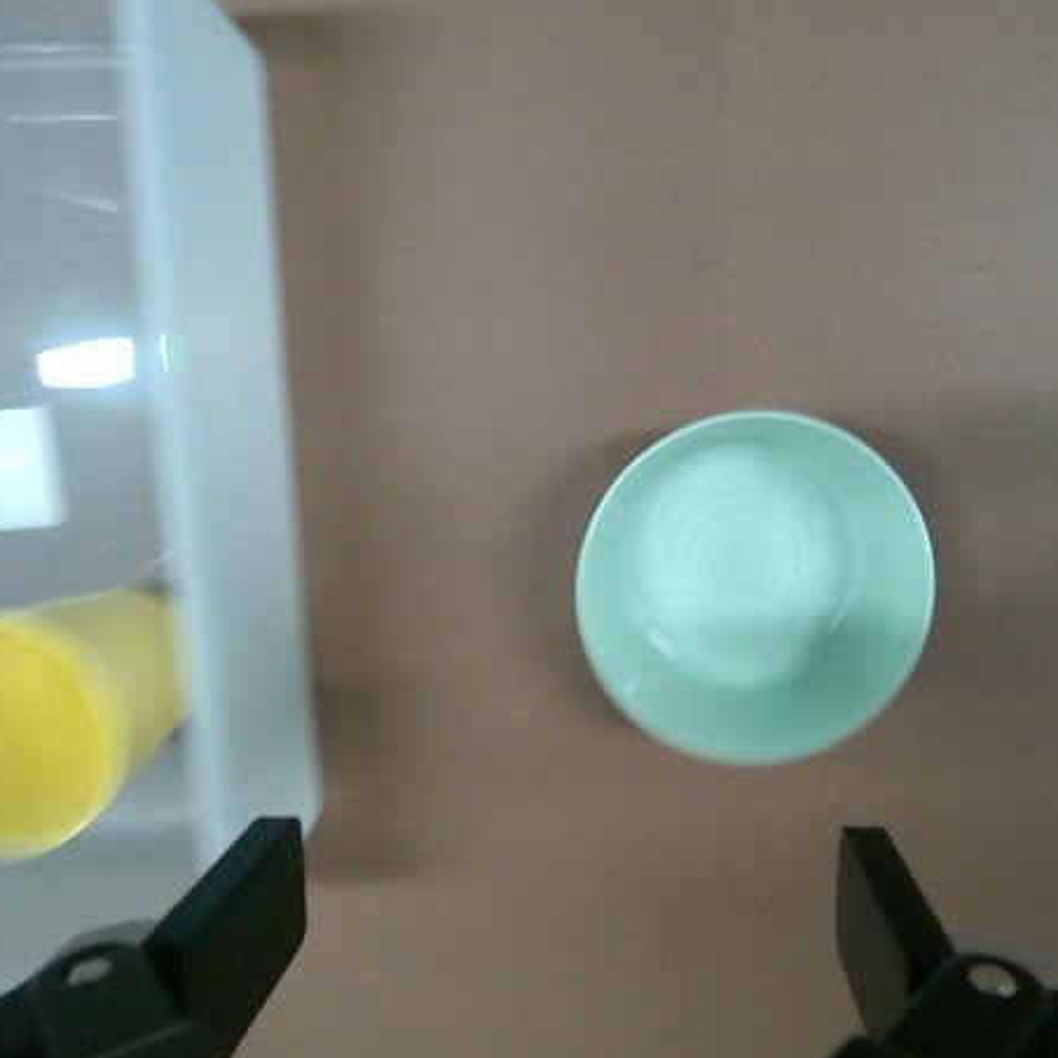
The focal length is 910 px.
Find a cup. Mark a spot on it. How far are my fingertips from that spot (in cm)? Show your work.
Where the fingertips would meet: at (573, 875), depth ≈ 16.4 cm
Cup: at (22, 715), depth ≈ 28.6 cm
Forward = object depth - fingertip depth = 28.6 - 16.4 = 12.2 cm
Right of the fingertips ≈ -18.3 cm
Down from the fingertips ≈ -0.4 cm
Distance = sqrt(forward^2 + right^2 + down^2) = sqrt(12.2^2 + (-18.3)^2 + (-0.4)^2) = 22.0 cm
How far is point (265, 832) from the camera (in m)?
0.142
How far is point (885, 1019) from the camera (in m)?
0.117
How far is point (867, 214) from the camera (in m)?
0.326
